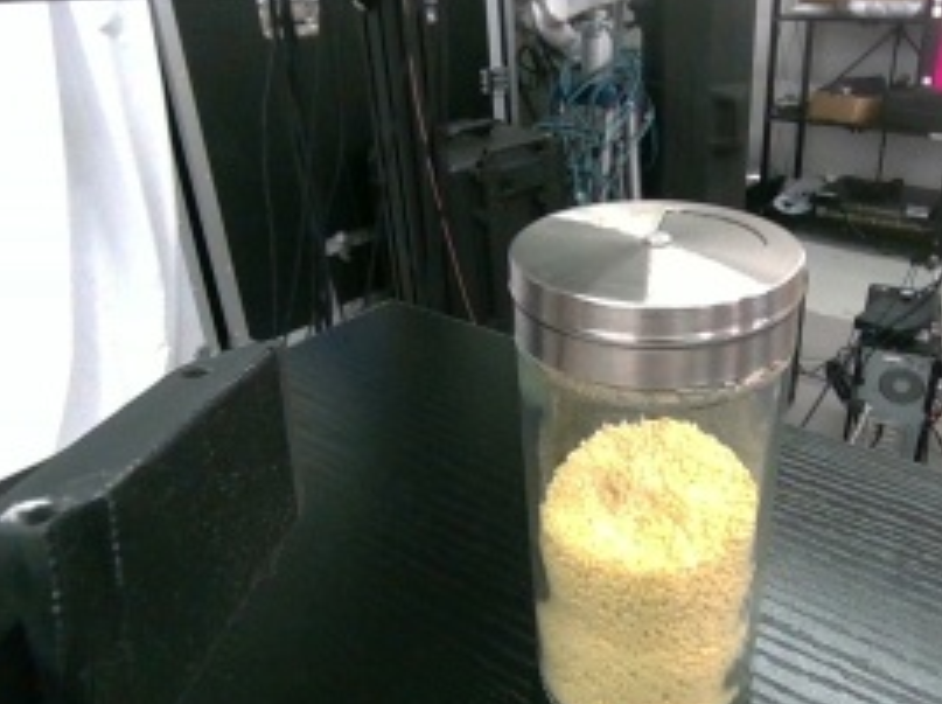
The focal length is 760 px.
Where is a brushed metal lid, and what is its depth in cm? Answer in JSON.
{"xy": [660, 281], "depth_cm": 11.3}
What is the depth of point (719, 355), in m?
0.110
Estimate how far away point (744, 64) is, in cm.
231.5
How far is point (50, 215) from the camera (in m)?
1.454
